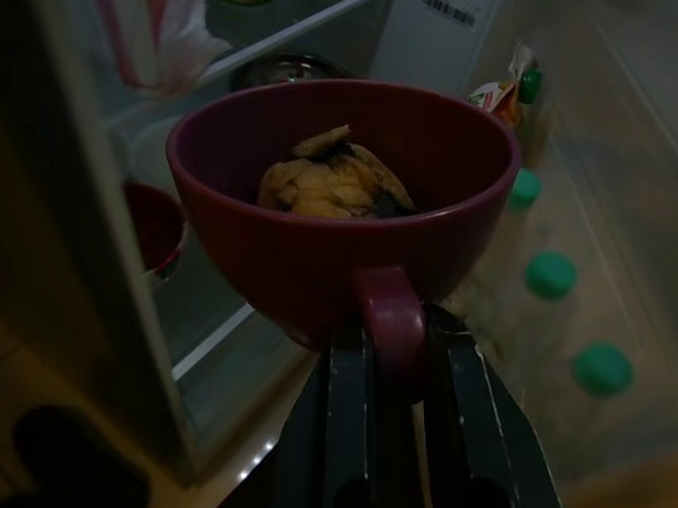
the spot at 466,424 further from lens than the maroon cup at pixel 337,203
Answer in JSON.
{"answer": false}
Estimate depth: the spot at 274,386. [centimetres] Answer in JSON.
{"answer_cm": 79.8}
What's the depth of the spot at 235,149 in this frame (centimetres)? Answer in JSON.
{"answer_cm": 16.4}
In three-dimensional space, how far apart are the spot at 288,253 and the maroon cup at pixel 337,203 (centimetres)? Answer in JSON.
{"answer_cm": 4.3}
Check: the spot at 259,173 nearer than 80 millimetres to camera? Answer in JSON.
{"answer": false}
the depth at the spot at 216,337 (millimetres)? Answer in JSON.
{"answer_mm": 535}
